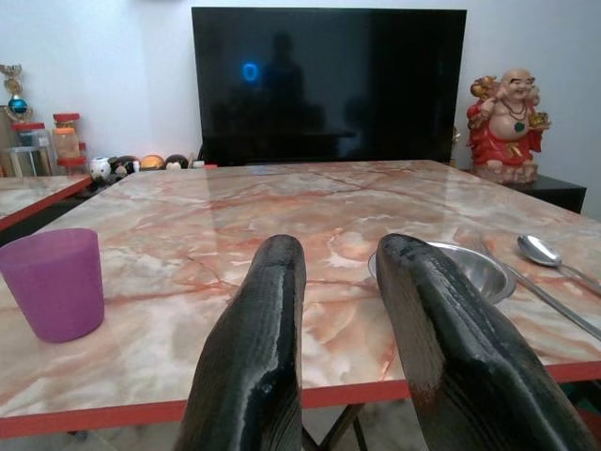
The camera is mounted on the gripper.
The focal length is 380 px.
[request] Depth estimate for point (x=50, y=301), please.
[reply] 0.303 m
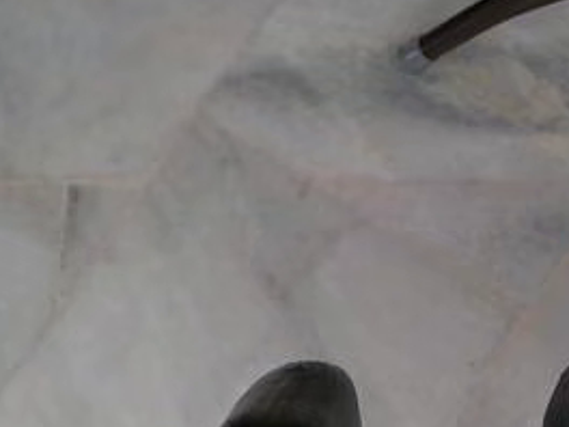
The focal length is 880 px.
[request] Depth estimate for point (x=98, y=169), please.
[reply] 0.784 m
